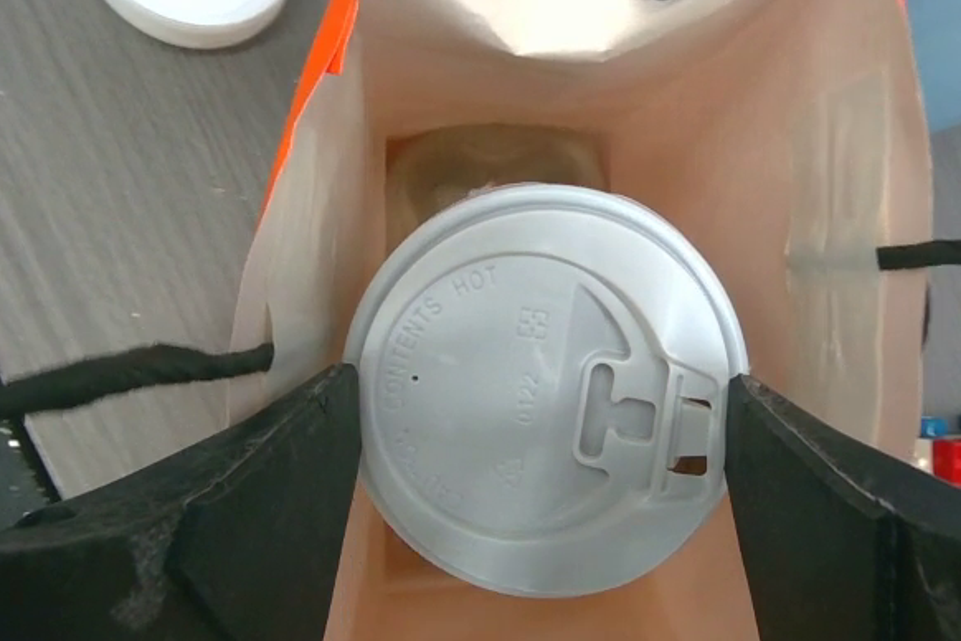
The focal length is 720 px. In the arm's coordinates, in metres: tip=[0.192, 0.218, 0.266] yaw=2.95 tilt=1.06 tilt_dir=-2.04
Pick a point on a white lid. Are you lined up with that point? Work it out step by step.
White lid: at (547, 344)
Where the gripper would land if lowered vertically: (541, 383)
Gap right in the image ≈ -0.001 m
Gap up in the image ≈ 0.007 m
Image right, in the arm's axes = (cos(yaw), sin(yaw)) = (cos(2.95), sin(2.95)) = (-0.982, 0.190)
Image up, in the arm's axes = (-sin(yaw), cos(yaw)) = (-0.190, -0.982)
Move = gap right × image right + gap up × image up = -0.001 × (-0.982, 0.190) + 0.007 × (-0.190, -0.982) = (0.000, -0.007) m
New position = tip + move = (0.192, 0.218) + (0.000, -0.007) = (0.192, 0.211) m
Distance to move = √(0.000² + (-0.007)²) = 0.007 m
Lined up (within 0.02 m)? 0.007 < 0.02, so yes
